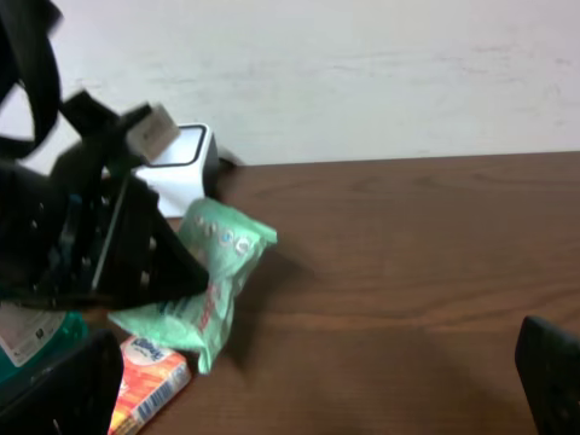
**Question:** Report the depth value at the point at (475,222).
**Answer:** 0.422 meters

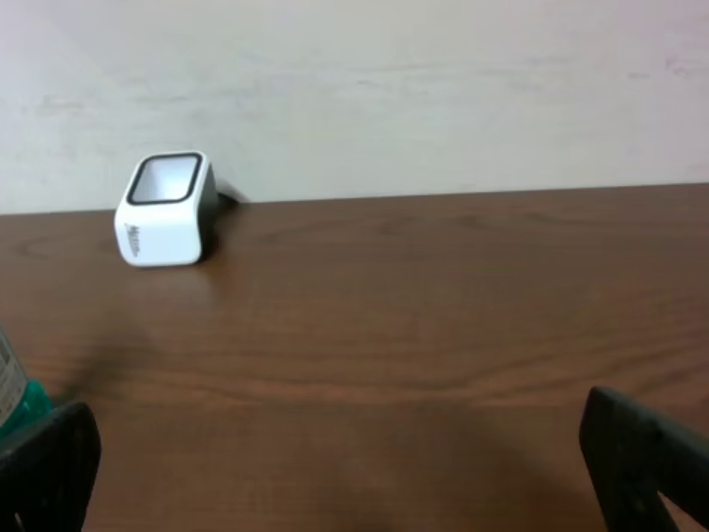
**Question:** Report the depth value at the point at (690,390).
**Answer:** 0.316 meters

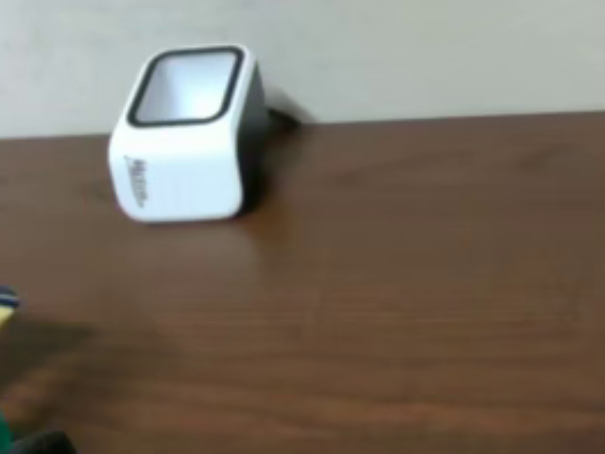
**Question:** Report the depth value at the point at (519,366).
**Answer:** 0.343 meters

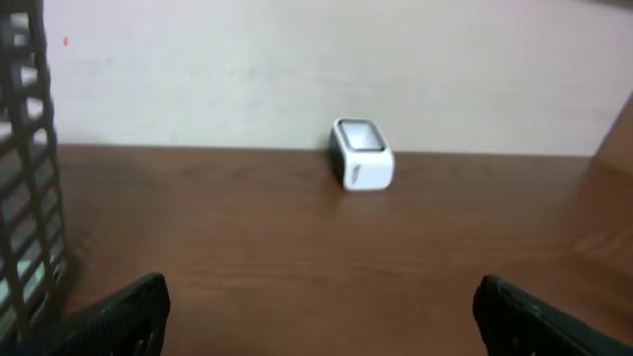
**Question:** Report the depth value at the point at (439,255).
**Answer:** 0.429 meters

